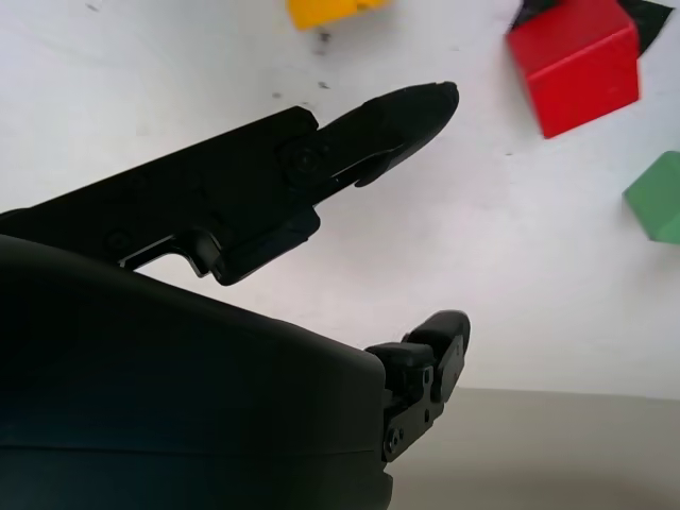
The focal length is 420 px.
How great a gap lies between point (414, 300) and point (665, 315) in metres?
0.308

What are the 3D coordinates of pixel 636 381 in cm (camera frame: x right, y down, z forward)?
(47.8, 20.9, 68.7)

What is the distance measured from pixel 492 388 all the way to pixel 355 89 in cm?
60.2

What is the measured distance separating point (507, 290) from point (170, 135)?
1.188 feet

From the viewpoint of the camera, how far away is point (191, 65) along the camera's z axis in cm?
24.7

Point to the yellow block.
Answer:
(328, 10)

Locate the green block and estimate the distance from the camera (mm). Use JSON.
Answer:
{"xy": [657, 198], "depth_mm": 304}

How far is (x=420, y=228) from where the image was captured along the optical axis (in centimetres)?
37.2

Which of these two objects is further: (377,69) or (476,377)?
(476,377)

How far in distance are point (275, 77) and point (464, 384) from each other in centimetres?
59.4

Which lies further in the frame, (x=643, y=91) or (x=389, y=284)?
(x=389, y=284)

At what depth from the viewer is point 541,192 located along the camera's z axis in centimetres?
33.5

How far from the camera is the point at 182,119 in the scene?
0.276 meters

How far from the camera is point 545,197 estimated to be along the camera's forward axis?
339 mm

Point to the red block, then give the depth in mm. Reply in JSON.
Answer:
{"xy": [576, 64], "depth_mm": 199}

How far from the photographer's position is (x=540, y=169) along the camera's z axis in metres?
0.315

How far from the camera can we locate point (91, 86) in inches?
10.09

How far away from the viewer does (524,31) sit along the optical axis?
8.81 inches

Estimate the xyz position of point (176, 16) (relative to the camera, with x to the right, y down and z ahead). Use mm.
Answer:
(-94, -130, 225)

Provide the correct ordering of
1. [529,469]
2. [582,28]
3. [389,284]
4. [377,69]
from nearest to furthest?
[582,28] → [377,69] → [389,284] → [529,469]
